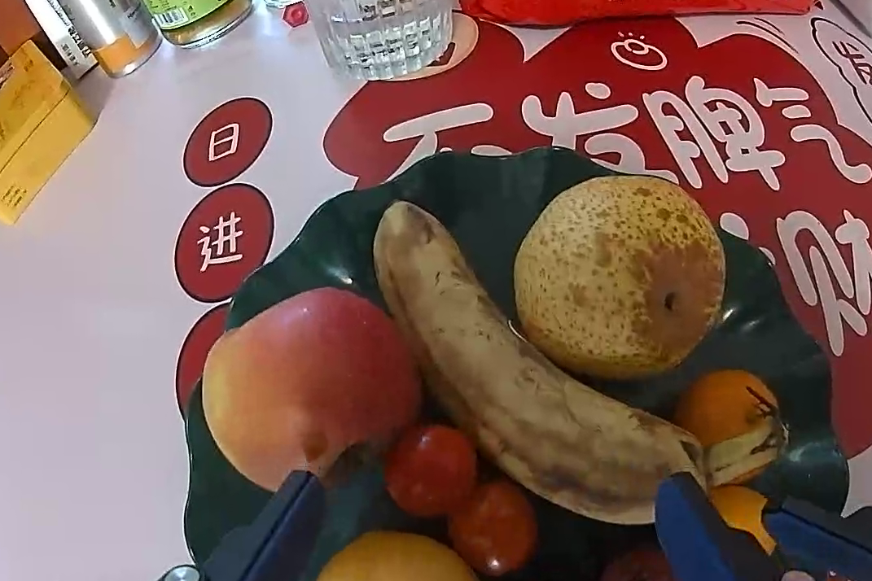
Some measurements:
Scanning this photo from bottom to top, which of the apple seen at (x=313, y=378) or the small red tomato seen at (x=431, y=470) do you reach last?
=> the apple
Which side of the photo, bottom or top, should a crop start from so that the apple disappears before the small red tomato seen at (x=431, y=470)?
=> top
